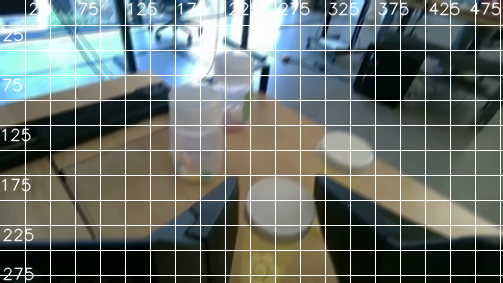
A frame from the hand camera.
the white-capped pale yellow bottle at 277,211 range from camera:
9.1 centimeters
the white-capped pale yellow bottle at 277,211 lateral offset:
left: 0.3 centimeters
